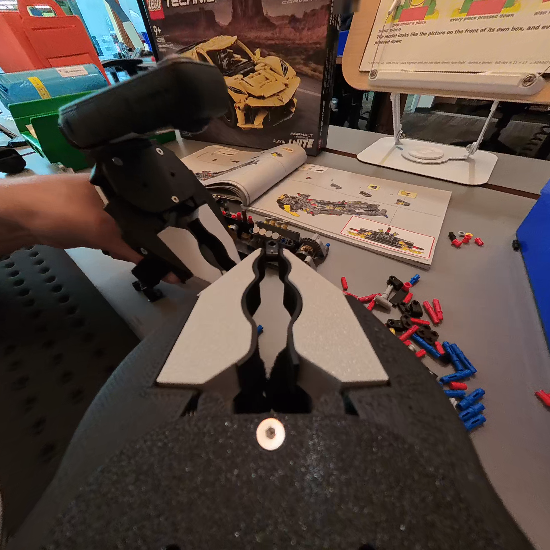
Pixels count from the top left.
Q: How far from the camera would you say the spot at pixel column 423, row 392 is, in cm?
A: About 6.1 cm.
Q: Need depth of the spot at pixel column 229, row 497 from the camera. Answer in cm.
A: About 4.1 cm.
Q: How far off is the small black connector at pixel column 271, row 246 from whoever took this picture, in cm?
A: About 14.7 cm.
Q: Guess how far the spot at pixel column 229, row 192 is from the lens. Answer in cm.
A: About 37.4 cm.
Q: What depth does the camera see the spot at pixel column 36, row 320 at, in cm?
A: About 21.1 cm.
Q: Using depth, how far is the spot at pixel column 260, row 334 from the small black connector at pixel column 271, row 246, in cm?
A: About 10.0 cm.
